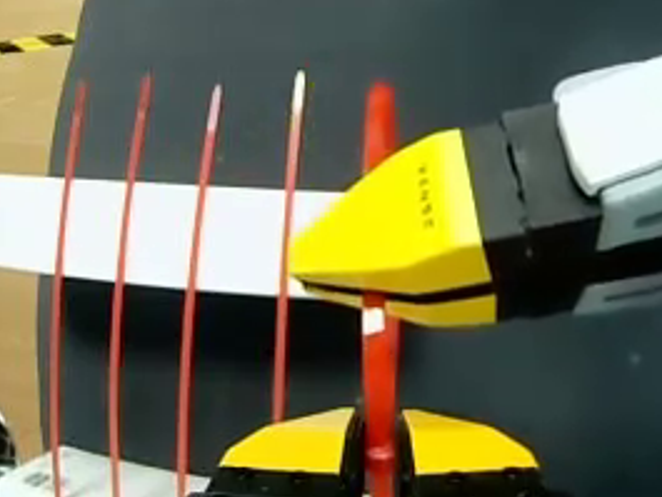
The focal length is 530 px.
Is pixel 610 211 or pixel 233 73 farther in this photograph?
pixel 233 73

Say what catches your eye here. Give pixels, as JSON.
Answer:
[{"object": "thin red elastic tape", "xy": [378, 116]}]

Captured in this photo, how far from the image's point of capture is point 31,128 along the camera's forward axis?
1.23 metres

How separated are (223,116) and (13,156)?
1.11 metres

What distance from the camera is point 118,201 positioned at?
31.1 centimetres

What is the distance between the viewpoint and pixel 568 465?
0.40 metres

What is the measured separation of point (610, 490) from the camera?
0.39 metres

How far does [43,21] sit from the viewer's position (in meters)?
1.26

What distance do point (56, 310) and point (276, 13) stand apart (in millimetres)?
308

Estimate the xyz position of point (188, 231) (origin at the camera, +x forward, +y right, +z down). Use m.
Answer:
(0.308, -0.085, -0.009)

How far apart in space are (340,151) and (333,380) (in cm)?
18.3

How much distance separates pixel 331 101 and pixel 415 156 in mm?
339

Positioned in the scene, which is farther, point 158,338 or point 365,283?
point 158,338

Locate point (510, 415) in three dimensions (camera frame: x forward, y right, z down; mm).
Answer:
(403, 143, 141)

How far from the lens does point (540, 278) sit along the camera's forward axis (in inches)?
4.17

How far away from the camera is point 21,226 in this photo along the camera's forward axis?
30.9cm

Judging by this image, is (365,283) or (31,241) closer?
(365,283)

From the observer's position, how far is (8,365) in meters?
1.17
